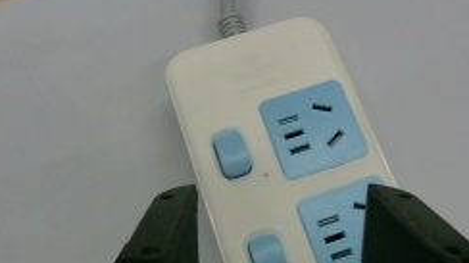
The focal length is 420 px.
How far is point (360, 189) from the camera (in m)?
0.154
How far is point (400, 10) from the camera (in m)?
0.211
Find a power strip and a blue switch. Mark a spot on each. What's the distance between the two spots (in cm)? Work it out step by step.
Power strip: pixel (289, 162), depth ~ 15.8 cm
Blue switch: pixel (231, 152), depth ~ 15.8 cm
Offset in the image plane ~ 2.2 cm
Depth offset = 15.8 - 15.8 = 0.0 cm
Total distance = sqrt(offset in the image plane**2 + depth offset**2) = sqrt(2.2**2 + 0.0**2) = 2.2 cm
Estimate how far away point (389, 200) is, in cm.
9.0
